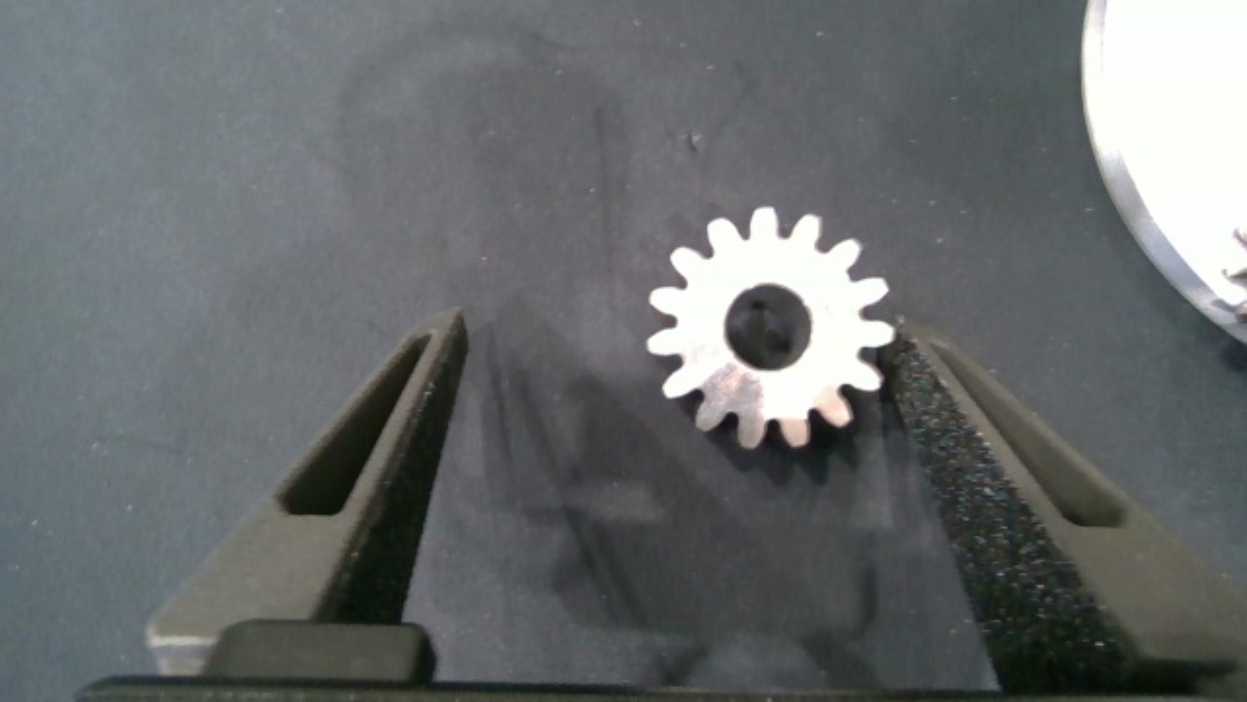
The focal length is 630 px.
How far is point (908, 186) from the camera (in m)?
0.135
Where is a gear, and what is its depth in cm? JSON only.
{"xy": [768, 270], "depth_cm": 11.3}
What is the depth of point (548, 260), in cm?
14.1
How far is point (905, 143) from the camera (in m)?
0.136
